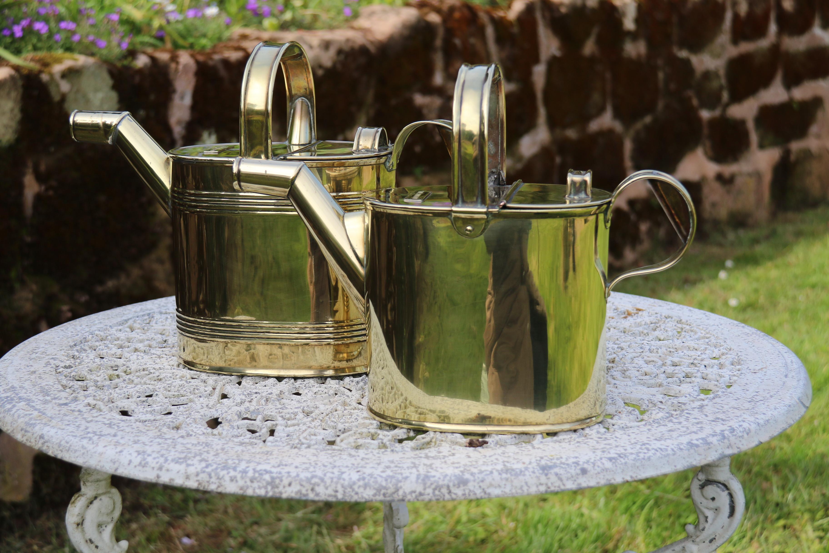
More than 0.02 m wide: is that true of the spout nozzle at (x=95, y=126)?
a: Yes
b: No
a
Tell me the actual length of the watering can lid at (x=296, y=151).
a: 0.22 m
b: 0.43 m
a
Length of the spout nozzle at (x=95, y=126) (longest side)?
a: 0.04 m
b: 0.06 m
b
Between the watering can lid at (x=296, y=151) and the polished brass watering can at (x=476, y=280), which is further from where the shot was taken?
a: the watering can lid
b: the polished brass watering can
a
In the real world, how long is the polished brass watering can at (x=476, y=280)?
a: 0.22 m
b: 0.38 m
b
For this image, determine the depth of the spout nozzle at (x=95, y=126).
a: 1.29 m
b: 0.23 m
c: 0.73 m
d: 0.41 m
a
